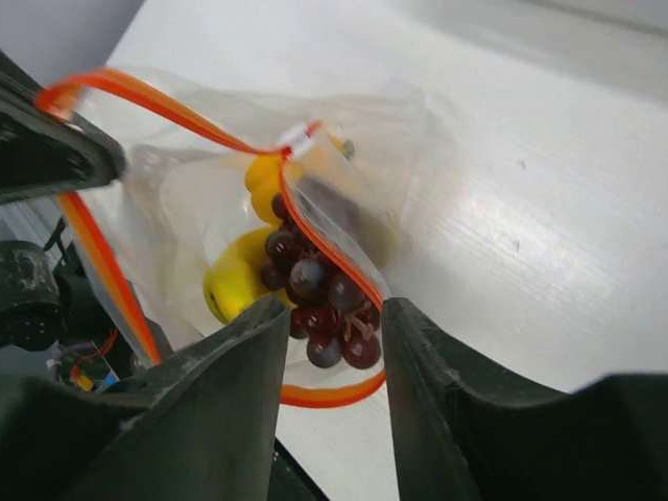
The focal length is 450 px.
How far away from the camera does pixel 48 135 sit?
166mm

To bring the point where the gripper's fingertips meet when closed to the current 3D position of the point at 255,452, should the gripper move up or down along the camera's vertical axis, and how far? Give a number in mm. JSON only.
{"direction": "down", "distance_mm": 26}

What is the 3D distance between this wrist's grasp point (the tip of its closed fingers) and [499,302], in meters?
0.22

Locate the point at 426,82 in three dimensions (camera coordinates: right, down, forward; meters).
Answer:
(0.080, -0.144, 0.385)

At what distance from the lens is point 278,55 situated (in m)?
0.46

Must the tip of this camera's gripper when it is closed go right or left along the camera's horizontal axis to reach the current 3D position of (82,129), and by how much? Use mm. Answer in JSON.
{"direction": "left", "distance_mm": 97}

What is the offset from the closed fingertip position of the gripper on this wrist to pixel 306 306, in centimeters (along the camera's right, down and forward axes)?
(-1.6, 1.5, 11.6)

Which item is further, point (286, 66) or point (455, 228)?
point (286, 66)

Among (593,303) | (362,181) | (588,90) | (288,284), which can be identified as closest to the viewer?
(288,284)

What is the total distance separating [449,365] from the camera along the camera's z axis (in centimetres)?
8.5

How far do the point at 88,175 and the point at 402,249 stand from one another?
0.25m

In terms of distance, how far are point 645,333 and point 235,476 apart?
0.30m

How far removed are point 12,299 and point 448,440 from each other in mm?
410

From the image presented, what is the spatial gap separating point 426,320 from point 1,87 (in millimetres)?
175

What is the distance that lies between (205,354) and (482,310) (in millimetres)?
280

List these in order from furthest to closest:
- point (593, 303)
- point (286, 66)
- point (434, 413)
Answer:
point (286, 66) > point (593, 303) > point (434, 413)

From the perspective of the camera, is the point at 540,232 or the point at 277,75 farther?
the point at 277,75

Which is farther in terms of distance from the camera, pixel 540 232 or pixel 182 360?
pixel 540 232

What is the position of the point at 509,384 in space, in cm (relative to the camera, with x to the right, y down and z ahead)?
(3.0, 2.3, 7.5)

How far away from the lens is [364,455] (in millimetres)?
356

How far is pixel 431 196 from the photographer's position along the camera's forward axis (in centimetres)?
36.6

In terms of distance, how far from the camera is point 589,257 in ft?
1.02

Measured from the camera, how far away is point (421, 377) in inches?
3.25

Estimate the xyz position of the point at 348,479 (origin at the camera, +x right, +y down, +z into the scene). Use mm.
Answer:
(11, 183, 358)

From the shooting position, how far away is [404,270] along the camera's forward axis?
14.41 inches

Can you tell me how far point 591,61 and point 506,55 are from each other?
0.06m

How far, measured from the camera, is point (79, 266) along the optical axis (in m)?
0.51
